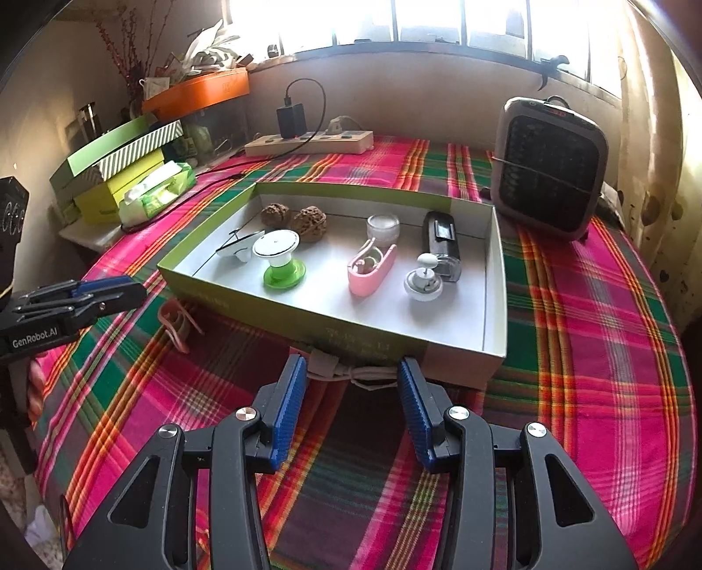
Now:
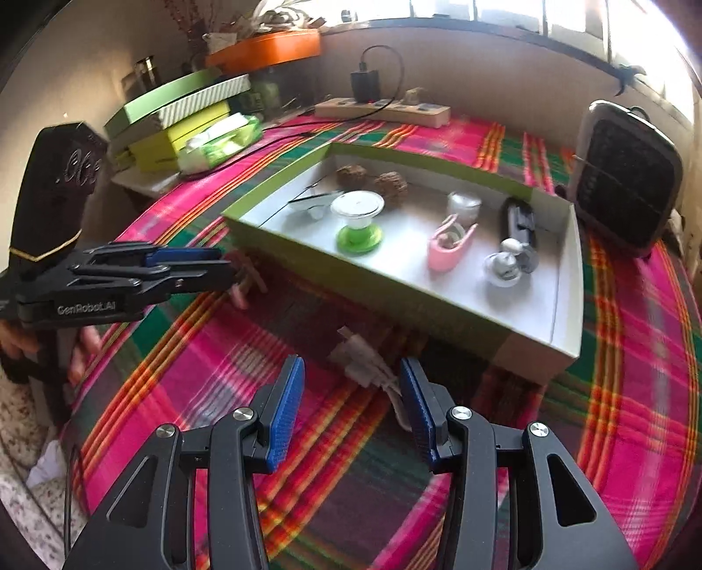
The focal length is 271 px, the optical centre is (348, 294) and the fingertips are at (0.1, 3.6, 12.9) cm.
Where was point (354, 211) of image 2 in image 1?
[271, 251]
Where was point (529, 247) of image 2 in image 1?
[449, 258]
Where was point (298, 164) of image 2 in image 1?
[226, 208]
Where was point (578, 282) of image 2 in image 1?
[502, 283]
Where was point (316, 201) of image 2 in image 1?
[241, 245]
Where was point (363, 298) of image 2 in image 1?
[292, 332]
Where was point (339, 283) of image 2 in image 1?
[268, 322]
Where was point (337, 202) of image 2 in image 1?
[257, 244]
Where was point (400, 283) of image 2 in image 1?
[321, 314]
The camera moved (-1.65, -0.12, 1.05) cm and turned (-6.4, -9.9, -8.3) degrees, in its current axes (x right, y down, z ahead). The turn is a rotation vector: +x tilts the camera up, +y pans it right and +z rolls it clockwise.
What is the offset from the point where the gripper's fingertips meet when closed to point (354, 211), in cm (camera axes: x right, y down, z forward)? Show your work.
Match in image 1: (271, 251)
Lens distortion: too large to triangulate
Depth by eye ≈ 16.5 cm
Right of the camera ≈ 0.4 cm
Down from the camera ≈ -5.2 cm
From the fingertips = (right, down, depth) − fingertips = (0.4, -5.2, 16.5) − (0.1, 3.6, 12.9) = (0.3, -8.8, 3.6) cm
Between the fingers? no
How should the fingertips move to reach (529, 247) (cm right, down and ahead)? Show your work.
Match in image 1: (449, 258)
Lens distortion: too large to triangulate
Depth by eye ≈ 14.5 cm
Right of the camera ≈ 11.7 cm
Down from the camera ≈ -3.0 cm
From the fingertips = (right, down, depth) − fingertips = (11.7, -3.0, 14.5) − (0.1, 3.6, 12.9) = (11.6, -6.6, 1.6) cm
Between the fingers? no
